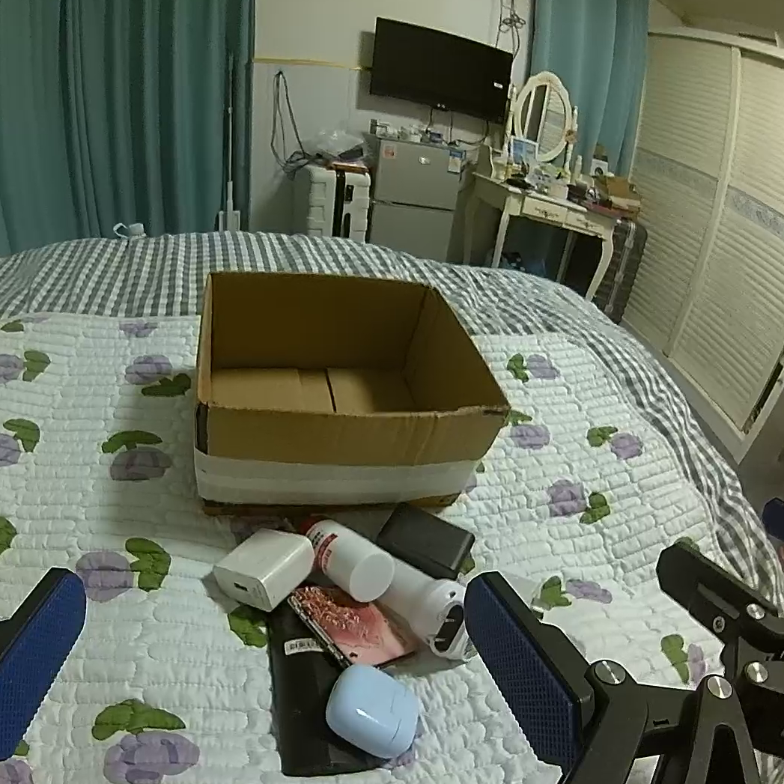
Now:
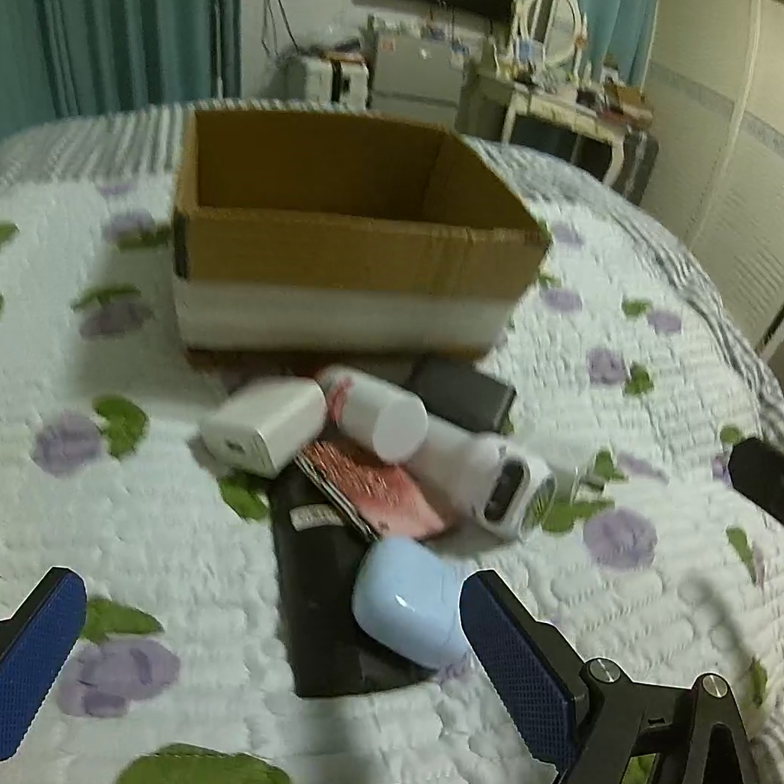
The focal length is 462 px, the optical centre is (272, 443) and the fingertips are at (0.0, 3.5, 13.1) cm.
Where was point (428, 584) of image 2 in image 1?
[383, 699]
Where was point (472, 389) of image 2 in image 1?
[436, 538]
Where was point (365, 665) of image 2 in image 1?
[333, 756]
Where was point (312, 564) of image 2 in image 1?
[298, 681]
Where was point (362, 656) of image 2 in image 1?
[331, 749]
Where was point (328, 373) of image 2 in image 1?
[317, 528]
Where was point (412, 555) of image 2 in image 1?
[373, 678]
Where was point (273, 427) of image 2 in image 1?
[271, 576]
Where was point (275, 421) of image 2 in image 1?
[273, 570]
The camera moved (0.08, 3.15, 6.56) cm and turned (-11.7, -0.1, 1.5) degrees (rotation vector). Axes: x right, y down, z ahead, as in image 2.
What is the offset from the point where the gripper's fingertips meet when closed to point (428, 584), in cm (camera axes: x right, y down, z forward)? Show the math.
Same point in image 1: (383, 699)
Lens distortion: too large to triangulate
Depth: about 15.2 cm
Right of the camera: about 5.5 cm
Down from the camera: about 5.0 cm
From the fingertips = (right, down, depth) - fingertips = (5.5, 5.0, 15.2) - (0.0, 3.5, 13.1) = (5.5, 1.5, 2.1) cm
Would closing now pinch that exact spot? no
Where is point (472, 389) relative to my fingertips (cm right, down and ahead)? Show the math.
Same point in image 1: (436, 538)
Lens distortion: too large to triangulate
Depth: about 25.4 cm
Right of the camera: about 11.8 cm
Down from the camera: about -3.2 cm
From the fingertips = (right, down, depth) - fingertips = (11.8, -3.2, 25.4) - (0.0, 3.5, 13.1) = (11.8, -6.7, 12.3) cm
Would closing now pinch that exact spot? no
